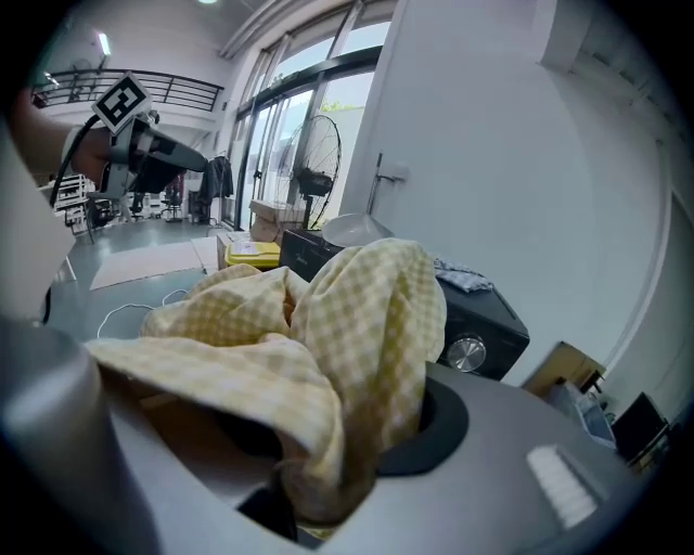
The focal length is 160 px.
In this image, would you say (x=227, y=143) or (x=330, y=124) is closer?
(x=330, y=124)

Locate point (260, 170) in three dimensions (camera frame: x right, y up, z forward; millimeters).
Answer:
(-1247, 1557, 2099)

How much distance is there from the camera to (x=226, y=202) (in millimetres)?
3089

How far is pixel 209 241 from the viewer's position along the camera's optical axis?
226.5 centimetres

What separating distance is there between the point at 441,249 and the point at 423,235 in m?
0.133

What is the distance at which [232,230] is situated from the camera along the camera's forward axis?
9.425ft

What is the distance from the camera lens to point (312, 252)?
35.2 centimetres

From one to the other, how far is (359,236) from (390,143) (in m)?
0.918

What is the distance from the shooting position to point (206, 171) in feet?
6.922

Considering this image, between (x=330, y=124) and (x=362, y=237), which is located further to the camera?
(x=330, y=124)

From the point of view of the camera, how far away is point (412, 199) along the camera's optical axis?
0.873m

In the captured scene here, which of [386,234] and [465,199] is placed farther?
[465,199]

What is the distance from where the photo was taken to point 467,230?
2.424ft

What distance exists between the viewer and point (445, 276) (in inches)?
12.47

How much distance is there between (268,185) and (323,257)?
7.885 feet

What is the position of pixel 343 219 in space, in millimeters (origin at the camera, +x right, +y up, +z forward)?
(0, 122, 362)

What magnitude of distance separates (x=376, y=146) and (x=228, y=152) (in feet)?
12.360
